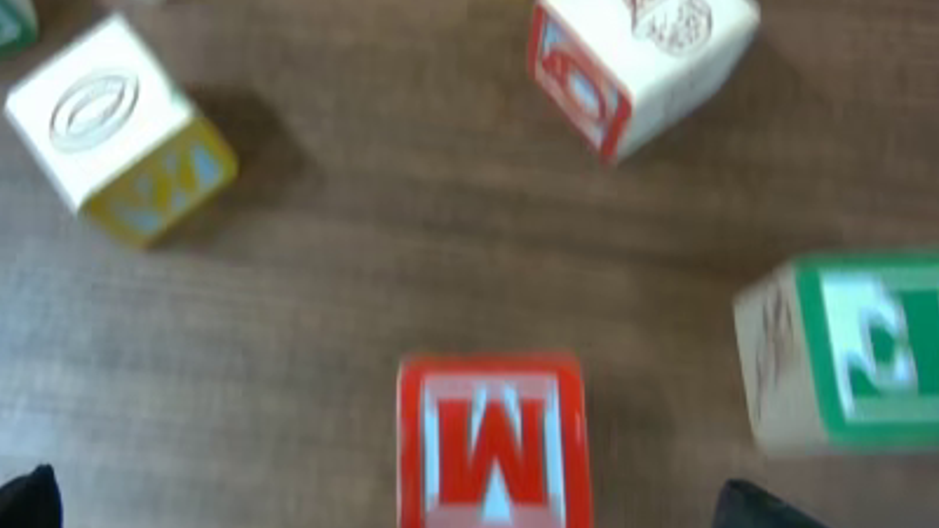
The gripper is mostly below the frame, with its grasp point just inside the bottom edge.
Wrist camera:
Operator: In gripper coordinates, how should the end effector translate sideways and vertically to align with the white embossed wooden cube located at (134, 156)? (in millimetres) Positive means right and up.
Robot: (-48, +25)
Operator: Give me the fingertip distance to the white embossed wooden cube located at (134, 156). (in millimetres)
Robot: 86
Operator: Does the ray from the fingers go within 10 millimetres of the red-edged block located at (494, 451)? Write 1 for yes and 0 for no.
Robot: 0
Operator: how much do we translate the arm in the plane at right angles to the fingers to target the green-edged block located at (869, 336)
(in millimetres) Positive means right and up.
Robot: (+78, +6)
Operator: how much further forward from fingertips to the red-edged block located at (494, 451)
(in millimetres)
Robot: 25
